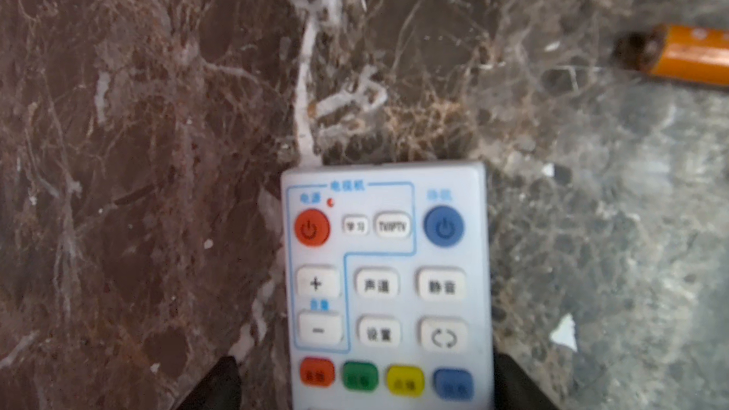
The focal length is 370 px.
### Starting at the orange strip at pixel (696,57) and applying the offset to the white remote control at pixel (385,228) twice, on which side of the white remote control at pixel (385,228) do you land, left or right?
left

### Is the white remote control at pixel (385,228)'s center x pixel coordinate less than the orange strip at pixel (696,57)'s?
yes

